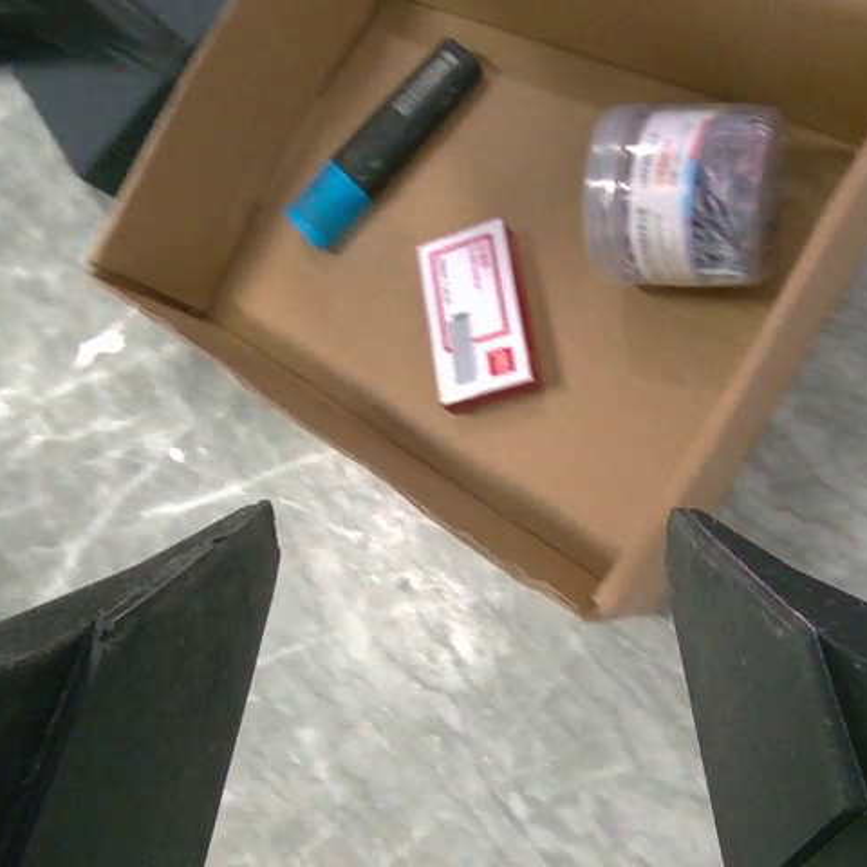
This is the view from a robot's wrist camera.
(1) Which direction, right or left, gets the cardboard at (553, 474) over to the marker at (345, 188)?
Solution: left
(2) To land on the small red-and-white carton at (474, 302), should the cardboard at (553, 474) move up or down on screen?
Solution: up
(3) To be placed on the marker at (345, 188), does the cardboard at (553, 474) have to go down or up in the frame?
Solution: up
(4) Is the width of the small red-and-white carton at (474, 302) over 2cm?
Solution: Yes.
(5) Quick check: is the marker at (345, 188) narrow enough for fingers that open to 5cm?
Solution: Yes.
